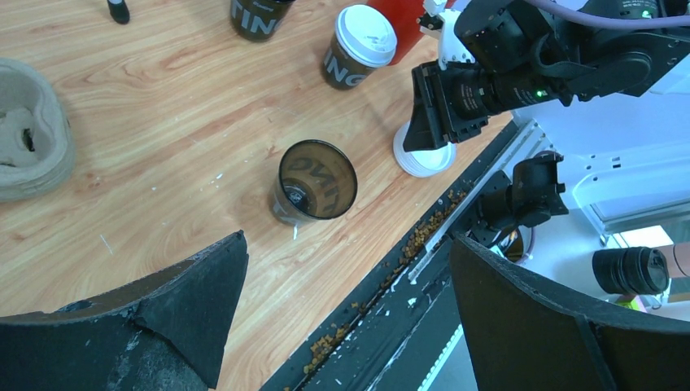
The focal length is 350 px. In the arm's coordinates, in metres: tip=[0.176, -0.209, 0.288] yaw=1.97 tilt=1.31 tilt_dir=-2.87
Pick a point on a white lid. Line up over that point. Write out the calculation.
White lid: at (365, 32)
Spot straight below the gripper: (235, 301)
Gap right in the picture ≈ 0.102 m
Gap up in the picture ≈ 0.328 m
Picture right, in the arm's axes = (cos(yaw), sin(yaw)) = (cos(1.97), sin(1.97)) = (-0.389, 0.921)
Picture up, in the arm's axes = (-sin(yaw), cos(yaw)) = (-0.921, -0.389)
Move = gap right * picture right + gap up * picture up = 0.102 * (-0.389, 0.921) + 0.328 * (-0.921, -0.389) = (-0.342, -0.034) m
New position = tip + move = (0.176, -0.209) + (-0.342, -0.034) = (-0.166, -0.243) m
Distance to move = sqrt((-0.342)^2 + (-0.034)^2) = 0.344 m
Lined up before the move (within 0.02 m)? 0.344 >= 0.02, so no
